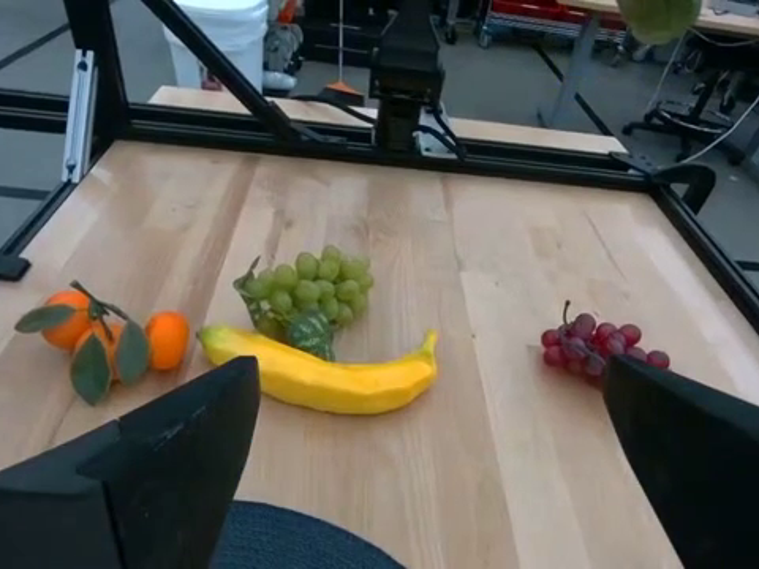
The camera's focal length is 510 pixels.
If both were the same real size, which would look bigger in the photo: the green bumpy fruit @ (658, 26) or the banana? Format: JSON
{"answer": "the green bumpy fruit"}
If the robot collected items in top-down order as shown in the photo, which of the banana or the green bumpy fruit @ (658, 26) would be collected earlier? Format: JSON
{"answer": "the green bumpy fruit"}
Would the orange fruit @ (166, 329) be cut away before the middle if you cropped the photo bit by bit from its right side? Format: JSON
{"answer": "no"}
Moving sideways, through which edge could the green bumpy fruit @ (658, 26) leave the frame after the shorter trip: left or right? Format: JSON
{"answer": "right"}
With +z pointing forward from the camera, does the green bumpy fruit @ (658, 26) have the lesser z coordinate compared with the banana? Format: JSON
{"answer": "yes"}
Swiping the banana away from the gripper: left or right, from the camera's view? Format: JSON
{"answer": "left"}
